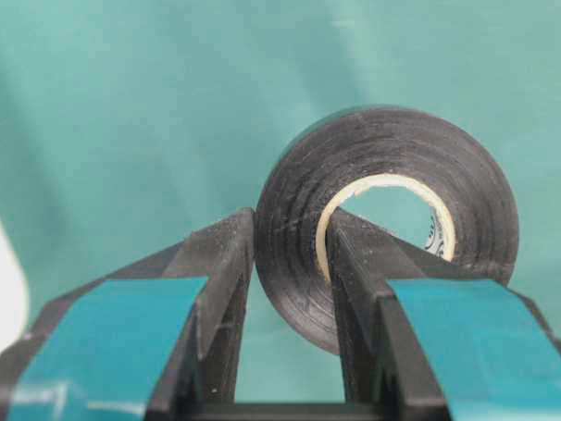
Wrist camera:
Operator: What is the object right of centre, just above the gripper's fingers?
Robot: a roll of black tape
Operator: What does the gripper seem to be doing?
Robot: grasping or releasing a ring-shaped object
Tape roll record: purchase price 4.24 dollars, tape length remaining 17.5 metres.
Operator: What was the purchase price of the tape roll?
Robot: The tape roll's purchase price was 4.24 dollars.
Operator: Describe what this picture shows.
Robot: A gripper with black and teal fingers has one finger inside a roll of black tape and the other outside it, above a teal surface, with part of a white object at the left edge.
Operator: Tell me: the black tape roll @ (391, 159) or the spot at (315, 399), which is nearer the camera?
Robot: The black tape roll @ (391, 159)
